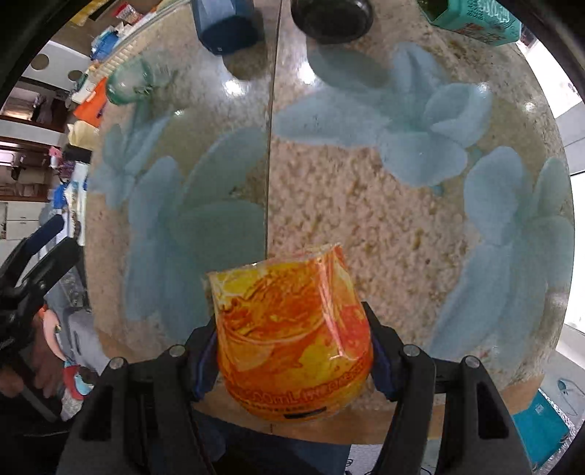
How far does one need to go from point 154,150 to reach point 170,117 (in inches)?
1.58

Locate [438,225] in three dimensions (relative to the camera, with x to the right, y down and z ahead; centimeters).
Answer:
(10.0, -1.6, 13.4)

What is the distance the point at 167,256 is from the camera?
19.0 centimetres

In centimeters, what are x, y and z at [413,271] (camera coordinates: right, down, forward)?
(8.2, 1.6, 14.0)

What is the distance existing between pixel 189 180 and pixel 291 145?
9.5 cm

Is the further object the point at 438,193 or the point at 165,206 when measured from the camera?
the point at 165,206

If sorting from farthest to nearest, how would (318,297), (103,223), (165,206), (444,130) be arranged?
(103,223) > (165,206) > (444,130) > (318,297)

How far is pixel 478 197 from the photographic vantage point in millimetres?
124

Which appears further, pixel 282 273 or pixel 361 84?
pixel 361 84

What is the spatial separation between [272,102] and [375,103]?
0.272 feet

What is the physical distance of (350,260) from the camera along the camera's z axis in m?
0.150

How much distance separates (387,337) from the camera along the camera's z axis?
8.4 centimetres

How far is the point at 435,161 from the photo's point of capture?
13.1 centimetres

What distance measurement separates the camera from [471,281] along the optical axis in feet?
0.422

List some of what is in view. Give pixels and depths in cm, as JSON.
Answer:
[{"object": "orange cup", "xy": [293, 336], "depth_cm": 7.2}, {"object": "counter", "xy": [366, 227], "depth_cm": 14.7}]

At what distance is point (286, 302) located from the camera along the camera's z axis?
77 millimetres

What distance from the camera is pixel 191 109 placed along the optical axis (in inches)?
6.94

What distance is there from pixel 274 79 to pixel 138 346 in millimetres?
335
